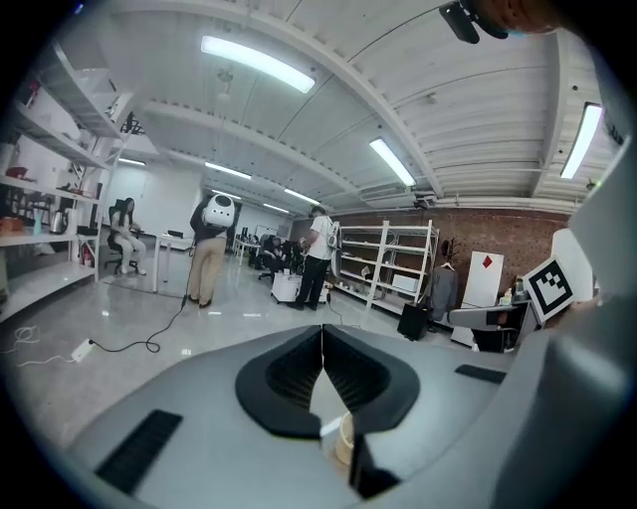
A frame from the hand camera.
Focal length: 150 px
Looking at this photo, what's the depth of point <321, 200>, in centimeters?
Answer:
512.9
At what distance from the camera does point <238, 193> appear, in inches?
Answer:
185.1
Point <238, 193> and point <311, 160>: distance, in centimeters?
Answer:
320.1
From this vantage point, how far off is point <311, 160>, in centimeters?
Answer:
293.0
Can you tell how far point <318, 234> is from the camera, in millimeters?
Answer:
2230
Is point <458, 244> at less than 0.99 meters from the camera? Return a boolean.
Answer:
false
